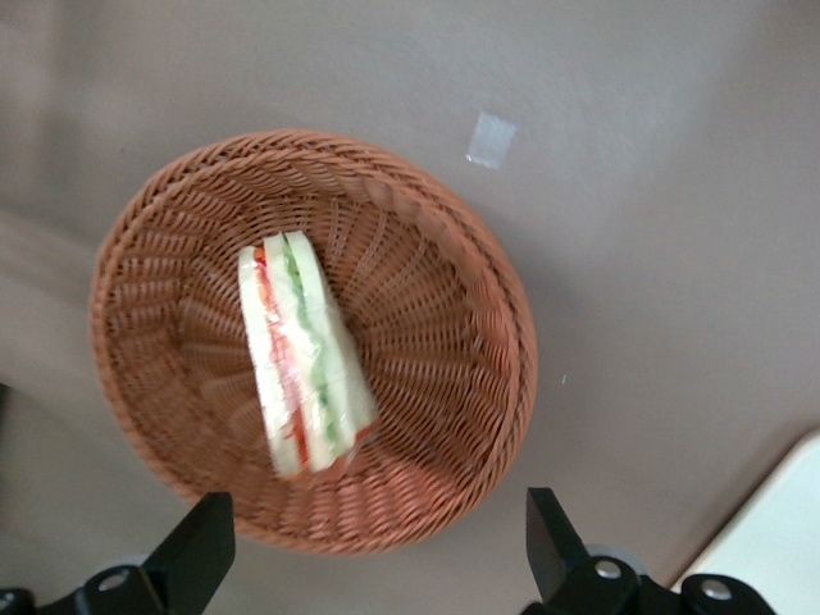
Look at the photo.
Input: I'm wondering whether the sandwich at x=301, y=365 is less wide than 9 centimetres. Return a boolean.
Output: true
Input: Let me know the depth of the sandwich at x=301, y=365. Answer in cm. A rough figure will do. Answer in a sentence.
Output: The depth at the sandwich at x=301, y=365 is 28 centimetres.
